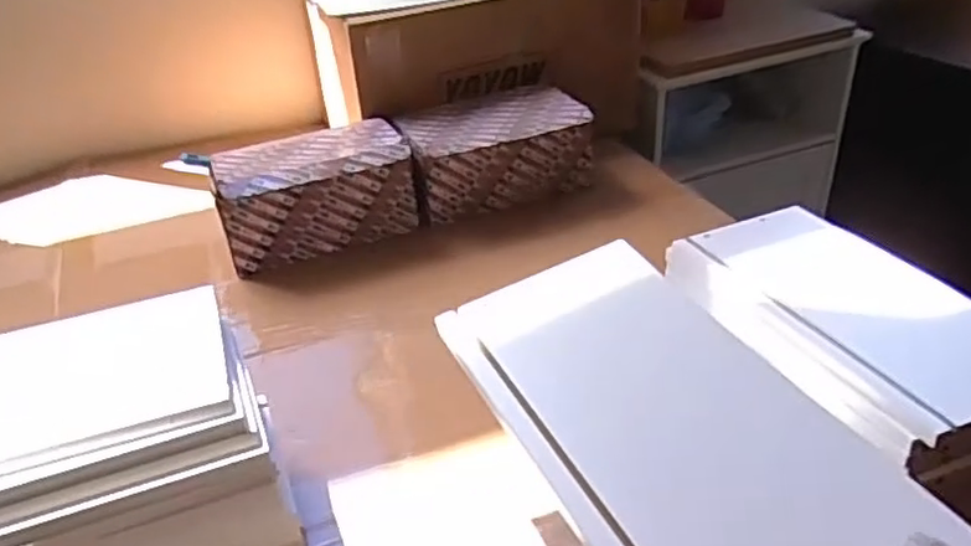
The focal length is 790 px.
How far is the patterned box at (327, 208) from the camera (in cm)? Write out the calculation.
Edges: (219, 217), (412, 168)
Actual span: about 25.2 cm
Span in the image = sqrt((412 - 219)^2 + (217 - 168)^2) = 199 px
Depth = focal length * actual span / span in the image = 790 * 25.2 / 199 = 100.0 cm
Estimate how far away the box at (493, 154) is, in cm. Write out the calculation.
Edges: (416, 164), (594, 121)
Actual span: about 24.5 cm
Span in the image = sqrt((594 - 416)^2 + (164 - 121)^2) = 183 px
Depth = focal length * actual span / span in the image = 790 * 24.5 / 183 = 105.8 cm
